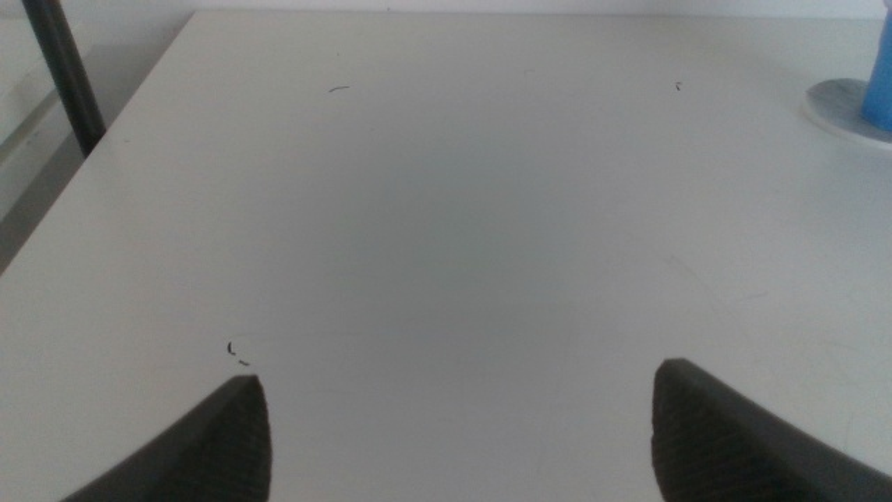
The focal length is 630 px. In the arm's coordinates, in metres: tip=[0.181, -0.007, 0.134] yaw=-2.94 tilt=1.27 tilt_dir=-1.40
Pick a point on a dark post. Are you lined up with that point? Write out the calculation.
Dark post: pixel (63, 70)
Where the gripper would land if lowered vertically: below the image
Error right in the image ≈ -0.227 m
Error up in the image ≈ 0.299 m
Image right, in the arm's axes = (cos(yaw), sin(yaw)) = (cos(-2.94), sin(-2.94)) = (-0.980, -0.200)
Image up, in the arm's axes = (-sin(yaw), cos(yaw)) = (0.200, -0.980)
Move = error right · image right + error up · image up = -0.227 · (-0.980, -0.200) + 0.299 · (0.200, -0.980) = (0.282, -0.248) m
Target = tip + move = (0.181, -0.007) + (0.282, -0.248) = (0.463, -0.255) m
Length of the move = √(0.282² + (-0.248)²) = 0.376 m
Lined up (within 0.02 m)? 0.376 ≥ 0.02, so no
